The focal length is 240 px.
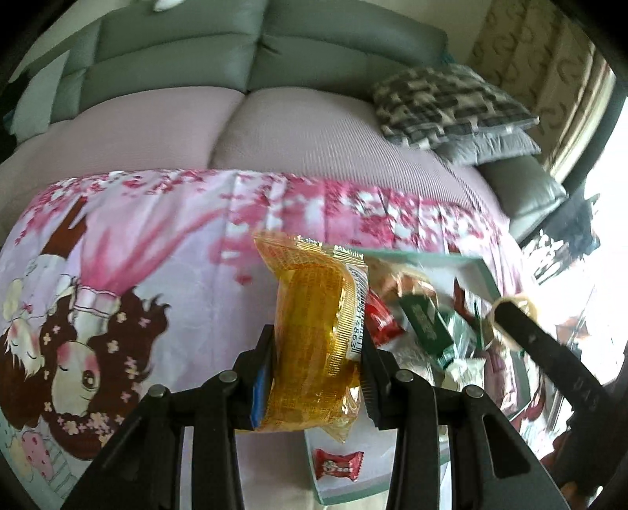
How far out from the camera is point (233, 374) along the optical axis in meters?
0.075

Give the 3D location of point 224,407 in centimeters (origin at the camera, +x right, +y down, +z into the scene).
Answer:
(-2.7, 4.1, 6.1)

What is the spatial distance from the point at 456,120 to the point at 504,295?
396 millimetres

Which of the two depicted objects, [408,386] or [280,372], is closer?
[408,386]

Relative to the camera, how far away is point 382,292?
213mm

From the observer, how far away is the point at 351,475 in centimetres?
13.8

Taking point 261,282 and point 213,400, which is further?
point 261,282

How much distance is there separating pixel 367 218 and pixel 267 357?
272mm

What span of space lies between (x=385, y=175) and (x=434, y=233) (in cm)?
14.6

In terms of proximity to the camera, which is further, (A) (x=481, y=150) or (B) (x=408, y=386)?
(A) (x=481, y=150)

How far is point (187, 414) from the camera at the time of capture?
0.203 feet

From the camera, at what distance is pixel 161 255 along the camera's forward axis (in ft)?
0.734

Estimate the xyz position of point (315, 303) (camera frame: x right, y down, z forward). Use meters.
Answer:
(0.001, 0.013, 0.096)

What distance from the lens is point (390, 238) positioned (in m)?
0.309

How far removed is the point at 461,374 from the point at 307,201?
0.897ft

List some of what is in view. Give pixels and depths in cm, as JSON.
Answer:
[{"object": "orange snack packet", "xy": [314, 334], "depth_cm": 9.3}, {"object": "tray", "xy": [487, 275], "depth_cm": 29.1}]

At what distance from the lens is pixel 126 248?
216 millimetres

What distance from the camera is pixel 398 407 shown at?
6.6 centimetres
